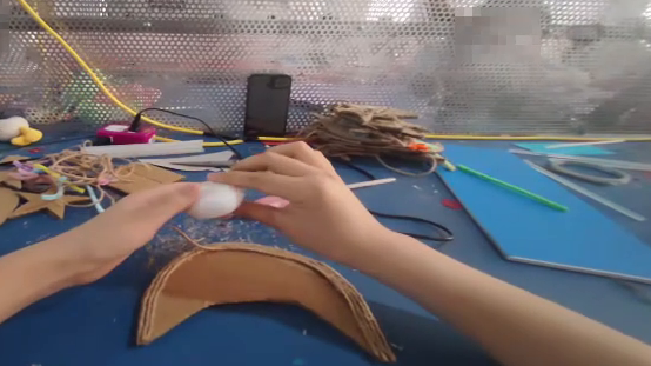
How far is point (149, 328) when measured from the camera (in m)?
0.26

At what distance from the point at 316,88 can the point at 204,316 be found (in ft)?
1.87

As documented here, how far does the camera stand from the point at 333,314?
32.1 cm

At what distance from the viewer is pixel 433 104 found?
3.102ft

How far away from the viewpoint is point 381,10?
0.66m

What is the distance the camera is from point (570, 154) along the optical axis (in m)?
0.88

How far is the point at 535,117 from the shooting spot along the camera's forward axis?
1103 millimetres

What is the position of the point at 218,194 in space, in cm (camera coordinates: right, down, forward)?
(-7.9, 1.4, 28.2)

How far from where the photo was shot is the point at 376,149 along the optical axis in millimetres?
651

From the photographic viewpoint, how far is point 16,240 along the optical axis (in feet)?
1.00

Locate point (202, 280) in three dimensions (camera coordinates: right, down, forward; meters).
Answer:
(-0.101, 0.112, 0.312)

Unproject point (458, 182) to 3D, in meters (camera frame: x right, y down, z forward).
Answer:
(0.175, -0.005, 0.645)

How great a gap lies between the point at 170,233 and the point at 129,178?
148 millimetres

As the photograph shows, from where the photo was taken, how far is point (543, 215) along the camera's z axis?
58.0 cm

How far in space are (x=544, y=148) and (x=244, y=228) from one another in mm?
684
